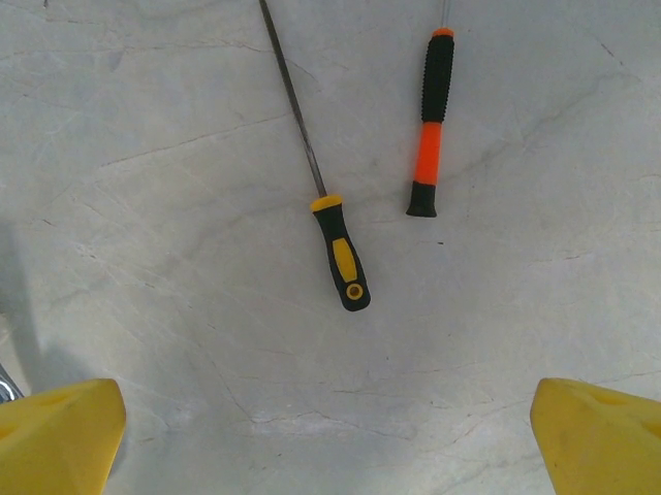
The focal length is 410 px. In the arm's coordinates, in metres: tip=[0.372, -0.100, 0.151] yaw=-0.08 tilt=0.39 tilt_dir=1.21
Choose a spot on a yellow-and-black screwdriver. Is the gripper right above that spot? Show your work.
Yellow-and-black screwdriver: pixel (342, 258)
Spot straight below the gripper: (299, 294)
Error right in the picture ≈ 0.021 m
Error up in the picture ≈ 0.022 m
Picture right, in the arm's axes = (cos(yaw), sin(yaw)) = (cos(-0.08), sin(-0.08)) = (0.997, -0.080)
Picture up, in the arm's axes = (-sin(yaw), cos(yaw)) = (0.080, 0.997)
Move = error right * picture right + error up * picture up = 0.021 * (0.997, -0.080) + 0.022 * (0.080, 0.997) = (0.023, 0.020) m
New position = tip + move = (0.372, -0.100) + (0.023, 0.020) = (0.395, -0.080) m
Length of the move = sqrt(0.023^2 + 0.020^2) = 0.030 m
Lined up (within 0.02 m)? 0.030 >= 0.02, so no
